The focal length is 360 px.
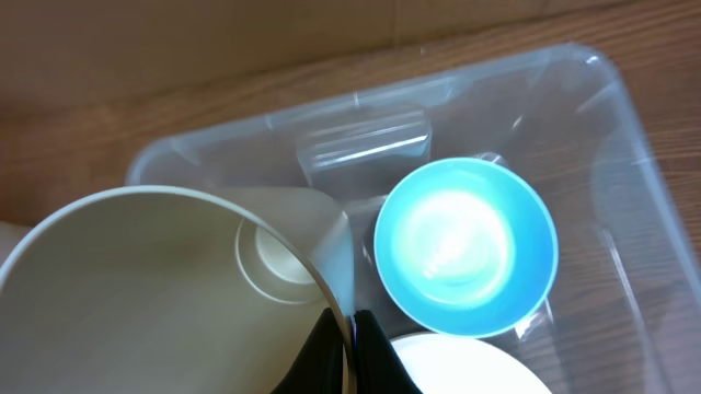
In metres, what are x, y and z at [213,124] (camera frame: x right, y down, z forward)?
(-0.138, -0.073, 0.352)

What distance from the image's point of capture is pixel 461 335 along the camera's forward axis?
9.19 inches

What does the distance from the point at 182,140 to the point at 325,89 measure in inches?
7.10

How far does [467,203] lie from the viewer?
279mm

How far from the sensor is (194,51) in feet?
1.02

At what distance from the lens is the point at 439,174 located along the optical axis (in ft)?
0.86

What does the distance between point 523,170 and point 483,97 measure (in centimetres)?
13.6

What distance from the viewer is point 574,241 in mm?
299

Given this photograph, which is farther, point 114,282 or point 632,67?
point 632,67

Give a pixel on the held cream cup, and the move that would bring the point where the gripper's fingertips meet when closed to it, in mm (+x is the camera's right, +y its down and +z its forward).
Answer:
[142,296], offset (-76, 3, 35)

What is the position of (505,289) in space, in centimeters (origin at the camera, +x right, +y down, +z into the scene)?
(11.1, 6.6, 25.6)

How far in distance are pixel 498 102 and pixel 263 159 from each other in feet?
0.48

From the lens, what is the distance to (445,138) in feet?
0.79

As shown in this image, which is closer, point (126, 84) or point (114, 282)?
point (114, 282)

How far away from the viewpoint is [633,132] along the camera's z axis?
181 millimetres

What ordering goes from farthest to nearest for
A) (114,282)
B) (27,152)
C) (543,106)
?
(27,152)
(543,106)
(114,282)

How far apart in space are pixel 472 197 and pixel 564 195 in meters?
0.10

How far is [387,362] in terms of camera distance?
0.07 meters
